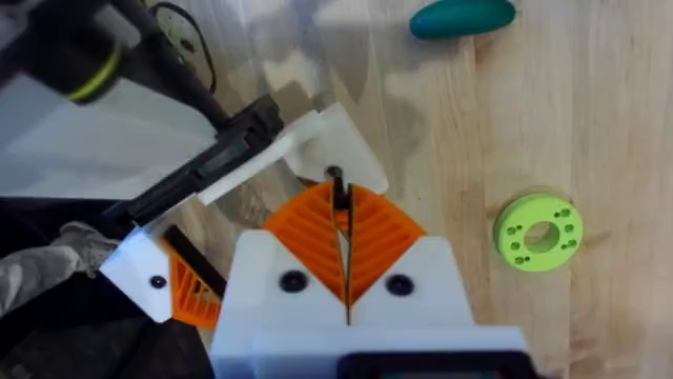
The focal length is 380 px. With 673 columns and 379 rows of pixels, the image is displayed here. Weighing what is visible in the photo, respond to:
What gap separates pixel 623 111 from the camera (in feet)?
1.25

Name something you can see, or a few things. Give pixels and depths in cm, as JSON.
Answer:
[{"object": "vegetable", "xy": [463, 18], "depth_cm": 32.1}]

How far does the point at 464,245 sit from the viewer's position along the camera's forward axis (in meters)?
0.43

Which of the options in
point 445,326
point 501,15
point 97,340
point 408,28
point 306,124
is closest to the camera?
point 445,326

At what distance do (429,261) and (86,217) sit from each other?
144.8 cm

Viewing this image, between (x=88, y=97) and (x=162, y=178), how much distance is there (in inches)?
4.30

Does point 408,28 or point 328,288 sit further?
point 408,28

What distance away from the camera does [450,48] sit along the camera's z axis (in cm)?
35.9

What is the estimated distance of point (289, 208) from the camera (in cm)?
17.3

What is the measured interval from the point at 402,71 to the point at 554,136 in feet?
0.56

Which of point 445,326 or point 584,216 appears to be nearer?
point 445,326

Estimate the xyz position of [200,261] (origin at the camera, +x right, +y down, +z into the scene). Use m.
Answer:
(-0.092, 0.051, 0.252)

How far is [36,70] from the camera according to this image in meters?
0.08

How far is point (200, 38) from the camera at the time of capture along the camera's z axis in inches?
13.94

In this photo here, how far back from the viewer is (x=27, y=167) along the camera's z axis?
0.421ft

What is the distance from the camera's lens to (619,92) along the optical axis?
374 millimetres

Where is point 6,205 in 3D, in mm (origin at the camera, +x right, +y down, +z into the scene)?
(-1087, 72, 1250)

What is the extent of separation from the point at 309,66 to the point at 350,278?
0.861ft
